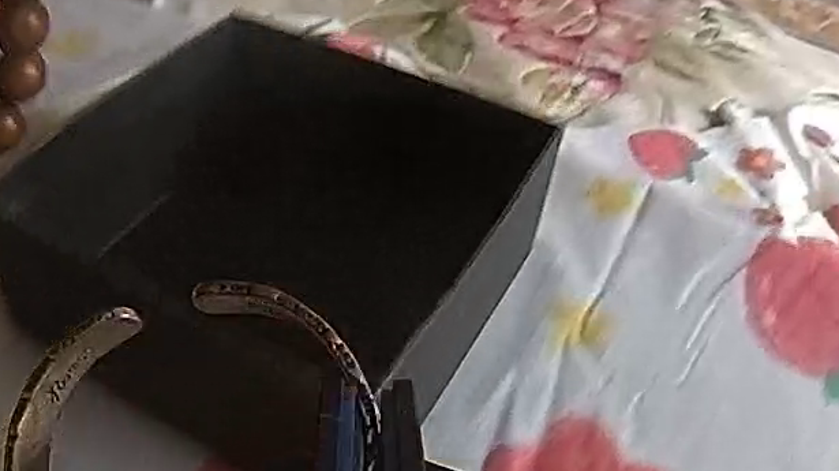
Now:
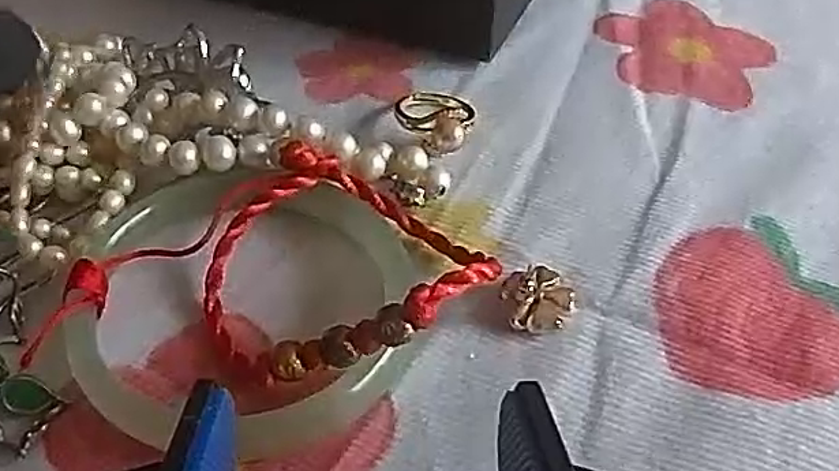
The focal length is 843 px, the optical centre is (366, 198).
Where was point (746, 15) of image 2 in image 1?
[660, 435]
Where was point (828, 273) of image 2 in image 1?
out of view
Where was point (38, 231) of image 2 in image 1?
out of view
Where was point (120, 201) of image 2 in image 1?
out of view
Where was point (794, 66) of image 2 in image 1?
out of view
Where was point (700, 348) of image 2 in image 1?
out of view
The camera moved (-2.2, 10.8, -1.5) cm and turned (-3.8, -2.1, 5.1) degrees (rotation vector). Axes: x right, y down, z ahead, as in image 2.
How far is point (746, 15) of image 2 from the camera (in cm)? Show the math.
In image 1: (660, 435)
Lens distortion: too large to triangulate
Estimated depth ≈ 24.9 cm
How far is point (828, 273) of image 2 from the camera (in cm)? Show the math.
In image 1: out of view, so can't triangulate
Estimated depth ≈ 17.0 cm
